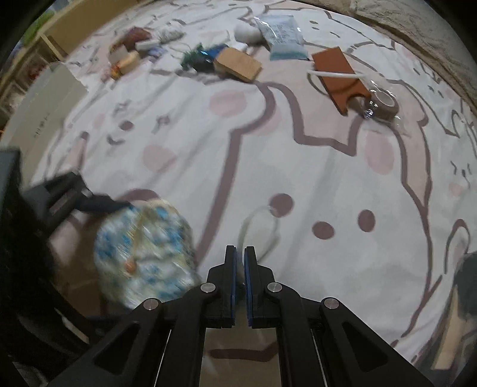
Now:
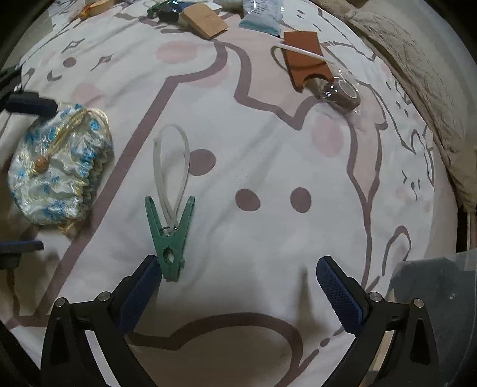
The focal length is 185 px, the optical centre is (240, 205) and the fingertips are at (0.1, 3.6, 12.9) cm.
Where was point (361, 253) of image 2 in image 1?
[423, 257]
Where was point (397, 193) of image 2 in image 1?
[450, 187]
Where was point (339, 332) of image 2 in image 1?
[407, 333]
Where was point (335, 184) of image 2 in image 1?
[393, 198]
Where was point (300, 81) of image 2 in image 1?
[342, 104]
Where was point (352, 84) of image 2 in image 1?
[386, 90]
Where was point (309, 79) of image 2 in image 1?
[350, 99]
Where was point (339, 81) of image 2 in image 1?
[375, 93]
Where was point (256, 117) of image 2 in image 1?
[317, 154]
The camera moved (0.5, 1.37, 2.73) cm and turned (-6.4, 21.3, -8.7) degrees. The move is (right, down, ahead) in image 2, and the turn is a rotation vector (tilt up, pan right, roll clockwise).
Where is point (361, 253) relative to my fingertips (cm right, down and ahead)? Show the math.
In image 1: (423, 257)
Lens distortion: too large to triangulate
Depth by eye ≈ 15.6 cm
Right of the camera ≈ 12.6 cm
Down from the camera ≈ 5.1 cm
Offset = (right, down, depth) − fingertips = (12.6, 5.1, 15.6) − (0.1, 3.6, 12.9) = (12.5, 1.5, 2.7) cm
Between the fingers? no
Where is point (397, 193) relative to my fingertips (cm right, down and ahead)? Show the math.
In image 1: (450, 187)
Lens distortion: too large to triangulate
Depth by eye ≈ 19.6 cm
Right of the camera ≈ 23.1 cm
Down from the camera ≈ -1.7 cm
Offset = (right, down, depth) − fingertips = (23.1, -1.7, 19.6) − (0.1, 3.6, 12.9) = (23.0, -5.3, 6.7) cm
Between the fingers? no
